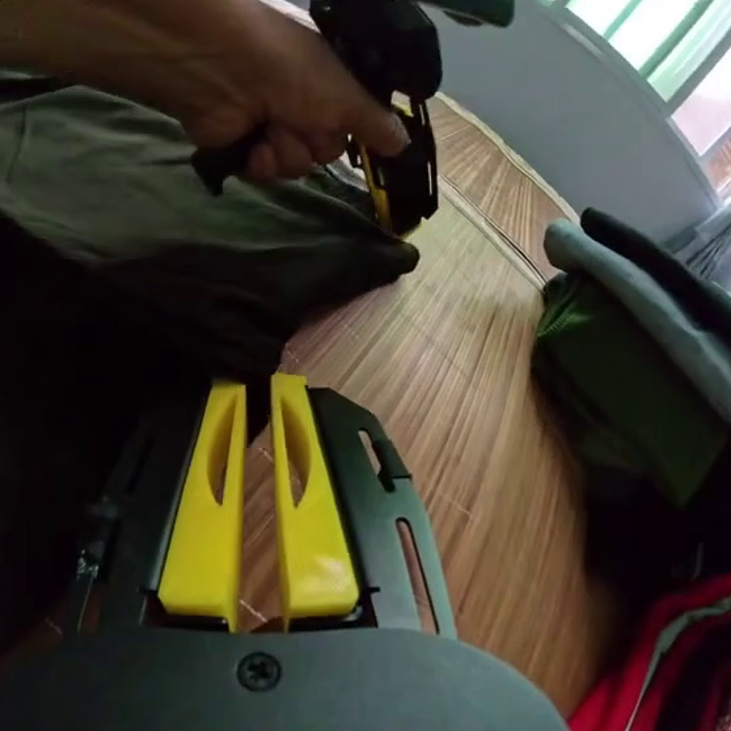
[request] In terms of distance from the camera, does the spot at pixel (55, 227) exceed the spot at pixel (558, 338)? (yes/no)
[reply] no
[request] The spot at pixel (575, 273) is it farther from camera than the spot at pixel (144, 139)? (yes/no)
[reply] yes
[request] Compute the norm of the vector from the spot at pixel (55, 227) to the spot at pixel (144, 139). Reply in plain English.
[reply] Close to 13.1 cm.
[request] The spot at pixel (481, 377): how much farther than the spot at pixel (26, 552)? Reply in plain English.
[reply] 23.5 cm more distance.
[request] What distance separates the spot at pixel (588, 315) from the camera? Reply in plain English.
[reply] Looks like 36.5 cm.
